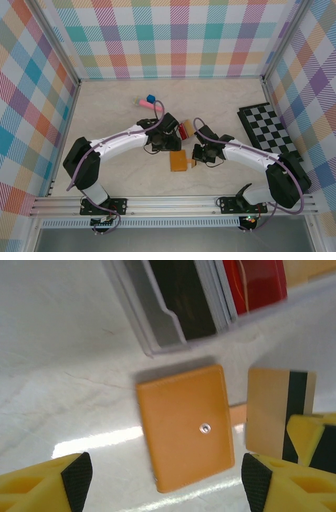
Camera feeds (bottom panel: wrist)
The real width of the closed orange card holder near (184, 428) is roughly 79 millimetres.
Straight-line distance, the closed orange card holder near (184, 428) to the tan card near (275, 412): 85 millimetres.
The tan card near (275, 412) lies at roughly 184 millimetres from the camera.
